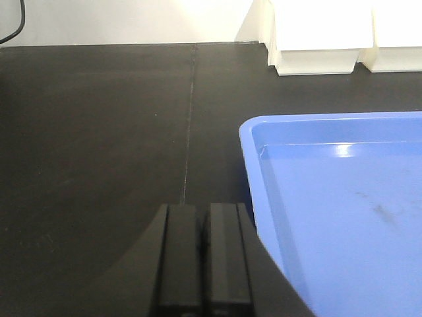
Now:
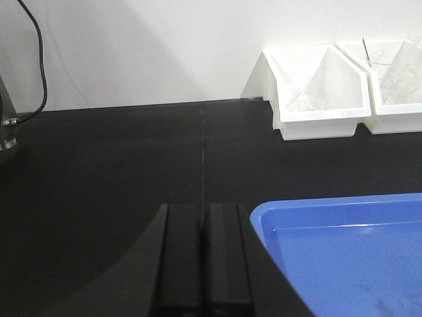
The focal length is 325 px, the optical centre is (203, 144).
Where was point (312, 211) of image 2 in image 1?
[307, 126]
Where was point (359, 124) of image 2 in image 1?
[357, 63]
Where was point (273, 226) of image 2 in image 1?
[265, 141]
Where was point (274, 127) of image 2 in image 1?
[269, 64]
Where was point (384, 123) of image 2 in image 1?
[384, 59]
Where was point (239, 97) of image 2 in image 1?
[233, 40]
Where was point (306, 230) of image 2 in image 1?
[300, 147]
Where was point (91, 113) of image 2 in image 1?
[74, 50]
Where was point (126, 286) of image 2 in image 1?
on the gripper
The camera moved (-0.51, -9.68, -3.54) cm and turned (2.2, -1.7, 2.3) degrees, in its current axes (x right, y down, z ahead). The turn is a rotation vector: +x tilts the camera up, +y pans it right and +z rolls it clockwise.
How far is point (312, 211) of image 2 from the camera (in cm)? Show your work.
Same point in image 1: (307, 126)
Lens distortion: small
With the camera's turn undone = (307, 126) rotated by (-2.2, 1.7, -2.3) degrees = (317, 134)
Parallax in y = 134 - 211 = -77 px
Pixels from centre = 134 - 144 = -10 px
Depth = (focal length * move down - pixels from centre * move ahead) / parallax = (325 * (-9.68) - (-10) * (-3.54)) / (-77) = (-3146 - 35.4) / (-77) = -3181.4 / (-77) = 41.3 cm
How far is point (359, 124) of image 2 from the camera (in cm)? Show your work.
Same point in image 1: (357, 63)
Lens distortion: small
With the camera's turn undone = (357, 63) rotated by (-2.2, 1.7, -2.3) degrees = (364, 69)
Parallax in y = 69 - 124 = -55 px
Pixels from centre = 69 - 144 = -75 px
Depth = (focal length * move down - pixels from centre * move ahead) / parallax = (325 * (-9.68) - (-75) * (-3.54)) / (-55) = (-3146 - 265.5) / (-55) = -3411.5 / (-55) = 62.0 cm
